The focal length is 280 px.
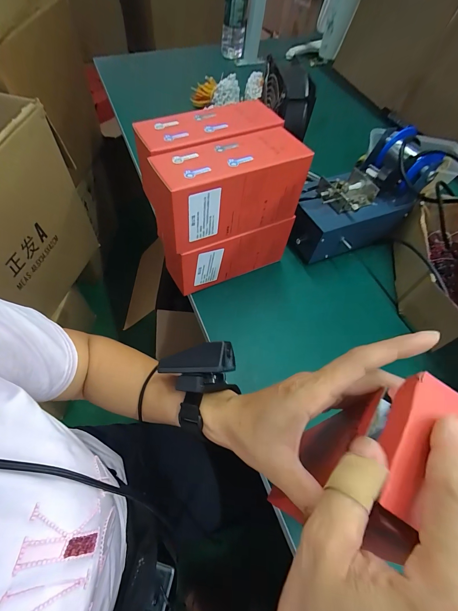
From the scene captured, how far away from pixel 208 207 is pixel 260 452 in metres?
0.278

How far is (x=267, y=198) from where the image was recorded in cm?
39.2

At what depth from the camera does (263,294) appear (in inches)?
20.16

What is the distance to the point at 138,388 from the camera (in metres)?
0.291

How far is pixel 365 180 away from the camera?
511mm

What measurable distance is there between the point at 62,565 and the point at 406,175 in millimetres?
600

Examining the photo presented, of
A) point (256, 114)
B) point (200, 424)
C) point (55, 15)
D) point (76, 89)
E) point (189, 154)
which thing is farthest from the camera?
point (76, 89)

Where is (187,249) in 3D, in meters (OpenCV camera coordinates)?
(-0.060, -0.066, 0.378)

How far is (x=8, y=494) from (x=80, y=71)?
134.8cm

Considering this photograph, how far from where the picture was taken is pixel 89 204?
3.929 ft

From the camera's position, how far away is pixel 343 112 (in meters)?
0.833

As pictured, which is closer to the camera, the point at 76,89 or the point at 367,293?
the point at 367,293

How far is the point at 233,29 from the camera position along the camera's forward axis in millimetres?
985

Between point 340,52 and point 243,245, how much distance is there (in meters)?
0.849

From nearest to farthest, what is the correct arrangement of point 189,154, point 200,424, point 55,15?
point 200,424, point 189,154, point 55,15

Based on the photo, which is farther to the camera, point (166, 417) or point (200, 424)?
point (166, 417)

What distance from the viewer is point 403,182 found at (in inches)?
19.31

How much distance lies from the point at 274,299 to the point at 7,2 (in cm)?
105.2

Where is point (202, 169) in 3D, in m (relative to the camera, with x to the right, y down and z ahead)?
(-0.035, -0.142, 0.340)

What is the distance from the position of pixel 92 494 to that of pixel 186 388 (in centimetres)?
11.2

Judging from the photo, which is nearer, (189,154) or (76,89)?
(189,154)

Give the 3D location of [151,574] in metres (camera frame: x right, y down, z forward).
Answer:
(-0.093, 0.322, 0.263)

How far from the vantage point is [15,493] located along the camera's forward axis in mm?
133
